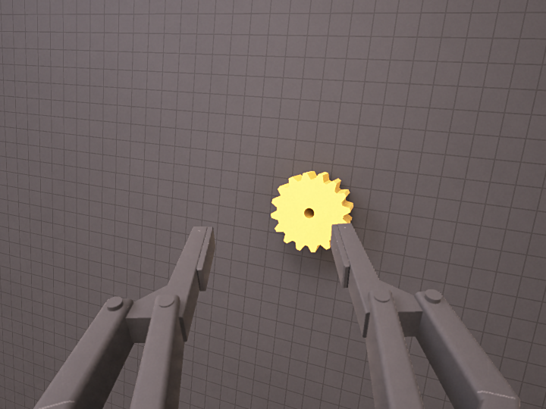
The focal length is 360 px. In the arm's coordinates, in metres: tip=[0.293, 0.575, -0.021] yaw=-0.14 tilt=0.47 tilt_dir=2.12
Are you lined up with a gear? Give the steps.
Gear: at (302, 217)
Spot straight below the gripper: (310, 207)
Error right in the picture: about -0.005 m
Error up in the picture: about -0.007 m
Picture right, in the arm's axes = (cos(yaw), sin(yaw)) = (cos(-0.14), sin(-0.14)) = (0.990, -0.140)
Picture up, in the arm's axes = (-sin(yaw), cos(yaw)) = (0.140, 0.990)
Move = error right * picture right + error up * picture up = -0.005 * (0.990, -0.140) + (-0.007) * (0.140, 0.990) = (-0.006, -0.006) m
Target = tip + move = (0.293, 0.575) + (-0.006, -0.006) = (0.287, 0.569) m
Length of the move = sqrt((-0.006)^2 + (-0.006)^2) = 0.008 m
Lined up (within 0.02 m)? 0.008 < 0.02, so yes
